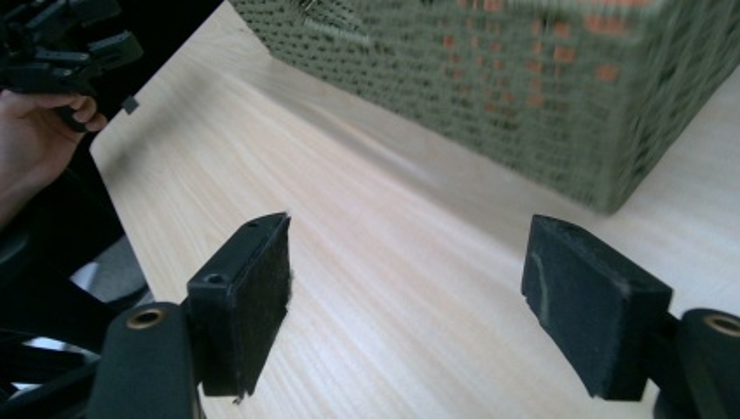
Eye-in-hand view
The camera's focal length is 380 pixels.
The point at (x=47, y=63) is how far from the camera (inches)? Roughly is fine.

14 inches

Which is at less depth: the point at (x=337, y=98) or the point at (x=395, y=206)?

the point at (x=395, y=206)

Depth estimate for the point at (x=721, y=170), please. I need it in inches. Roughly is fine.

7 inches

What is the depth value of the point at (x=536, y=367) (inches)? Roughly is fine.

7 inches

i need the depth for the point at (x=124, y=159)
I need it in inches. Roughly is fine.

19 inches

Work out how far the point at (x=114, y=147) is from the camera's viewpoint. I need it in inches. Roughly is fine.

20 inches

